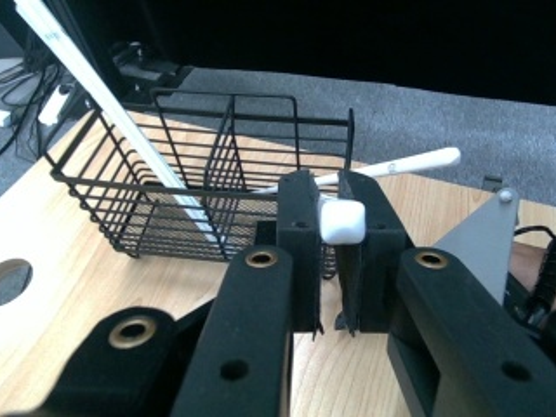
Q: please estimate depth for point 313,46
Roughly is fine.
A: 1.14 m
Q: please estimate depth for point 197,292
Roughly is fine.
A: 0.35 m
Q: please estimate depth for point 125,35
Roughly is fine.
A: 1.55 m
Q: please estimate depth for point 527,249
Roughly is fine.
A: 0.25 m
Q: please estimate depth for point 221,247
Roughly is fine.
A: 0.32 m
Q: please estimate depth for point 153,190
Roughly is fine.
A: 0.25 m
